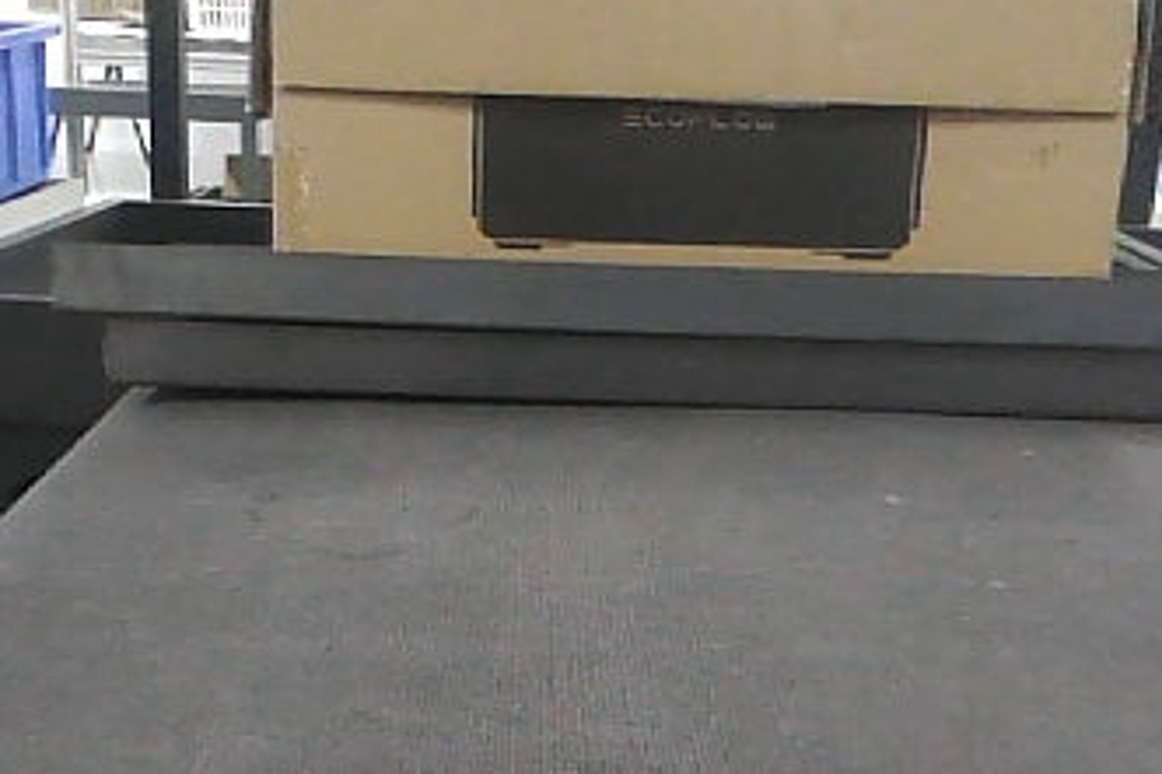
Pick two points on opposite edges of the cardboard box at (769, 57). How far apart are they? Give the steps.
True size ~ 45.4 cm
Edges: (273, 45), (1131, 66)
Apparent size = sqrt((1131 - 273)**2 + (66 - 45)**2) = 858 px
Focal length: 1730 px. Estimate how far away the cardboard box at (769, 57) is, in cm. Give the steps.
Distance = focal length * true size / apparent size = 1730 * 45.4 / 858 = 91.5 cm
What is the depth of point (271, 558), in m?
0.708
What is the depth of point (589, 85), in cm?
91.3
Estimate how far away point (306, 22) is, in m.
0.912
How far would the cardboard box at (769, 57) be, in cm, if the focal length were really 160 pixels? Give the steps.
Distance = focal length * true size / apparent size = 160 * 45.4 / 858 = 8.5 cm
